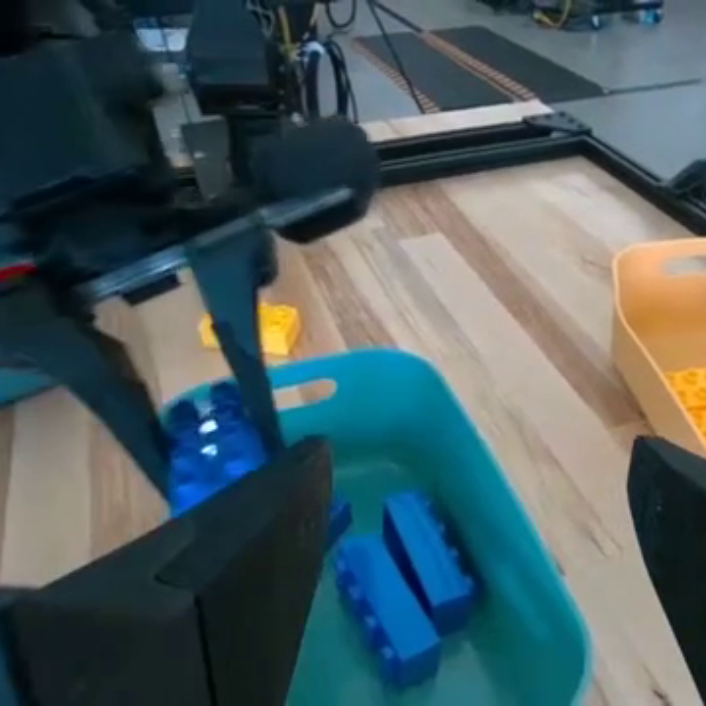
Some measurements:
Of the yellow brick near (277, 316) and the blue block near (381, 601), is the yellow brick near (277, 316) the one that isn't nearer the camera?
yes
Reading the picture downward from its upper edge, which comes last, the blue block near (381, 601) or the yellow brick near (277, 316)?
the blue block
